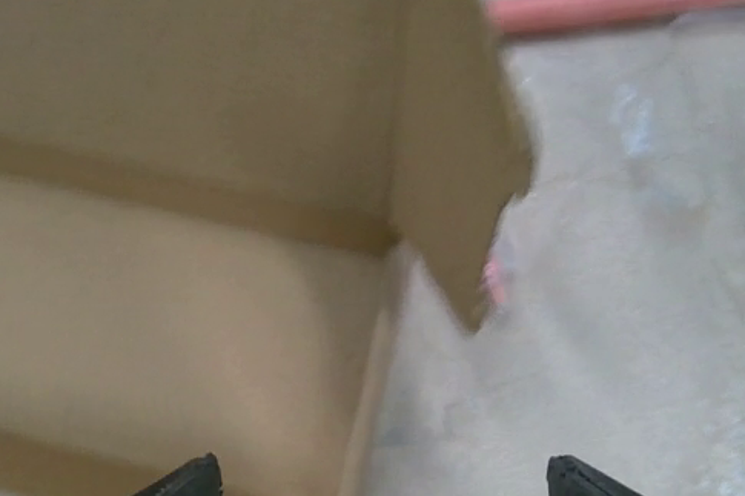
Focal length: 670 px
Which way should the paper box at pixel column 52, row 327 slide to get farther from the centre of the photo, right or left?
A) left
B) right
A)
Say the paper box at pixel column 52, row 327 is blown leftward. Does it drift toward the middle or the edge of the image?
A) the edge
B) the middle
A)
